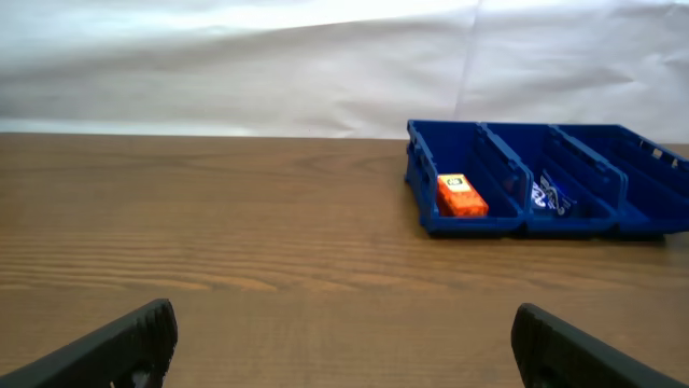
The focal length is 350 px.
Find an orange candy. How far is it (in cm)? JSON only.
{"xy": [460, 201], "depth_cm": 37.1}
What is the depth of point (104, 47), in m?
0.528
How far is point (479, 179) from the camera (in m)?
0.441
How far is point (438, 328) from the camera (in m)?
0.287
